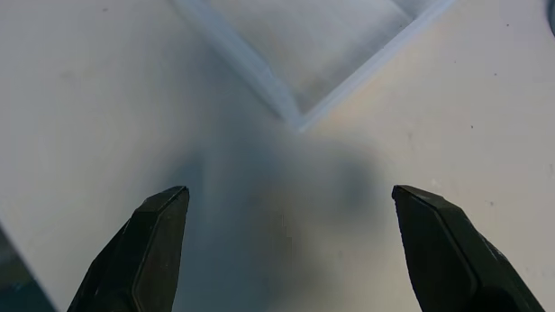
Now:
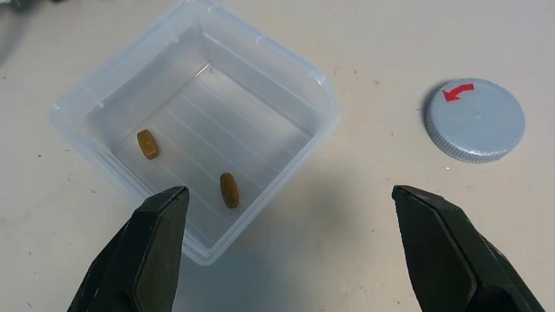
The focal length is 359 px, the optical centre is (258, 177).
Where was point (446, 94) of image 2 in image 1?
out of view
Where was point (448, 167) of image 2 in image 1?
out of view
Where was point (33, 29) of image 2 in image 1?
out of view
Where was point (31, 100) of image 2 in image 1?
out of view
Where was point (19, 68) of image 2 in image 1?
out of view
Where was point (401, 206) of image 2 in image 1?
on the gripper
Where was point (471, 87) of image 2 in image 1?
out of view
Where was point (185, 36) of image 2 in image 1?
out of view
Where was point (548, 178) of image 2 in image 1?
out of view
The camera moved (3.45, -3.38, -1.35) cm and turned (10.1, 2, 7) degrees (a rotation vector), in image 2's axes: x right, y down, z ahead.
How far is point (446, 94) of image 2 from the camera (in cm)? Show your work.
Same point in image 1: out of view, so can't triangulate
Depth by eye ≈ 20.9 cm
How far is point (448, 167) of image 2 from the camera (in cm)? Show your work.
Same point in image 1: out of view, so can't triangulate
Depth by eye ≈ 20.2 cm
